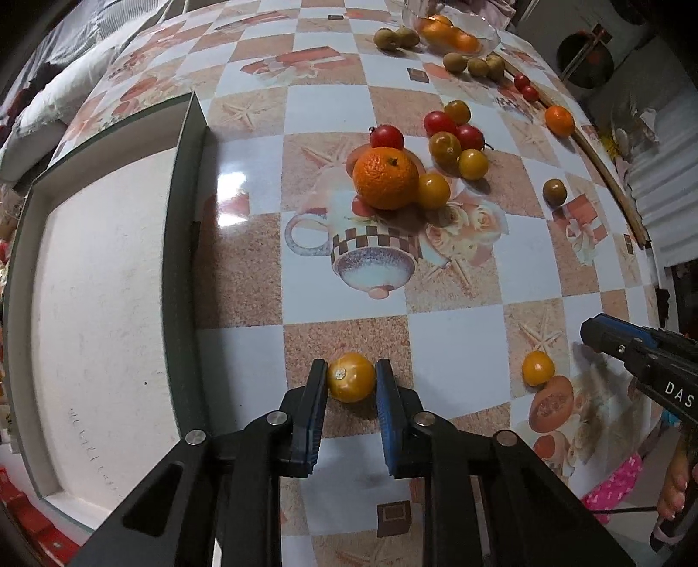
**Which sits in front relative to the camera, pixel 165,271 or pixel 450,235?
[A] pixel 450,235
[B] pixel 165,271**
B

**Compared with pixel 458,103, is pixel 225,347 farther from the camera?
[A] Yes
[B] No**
B

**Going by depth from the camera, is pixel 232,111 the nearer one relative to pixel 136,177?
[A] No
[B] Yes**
A

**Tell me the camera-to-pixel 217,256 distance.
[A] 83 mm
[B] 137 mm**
B

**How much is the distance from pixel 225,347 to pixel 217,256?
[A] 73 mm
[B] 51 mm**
B

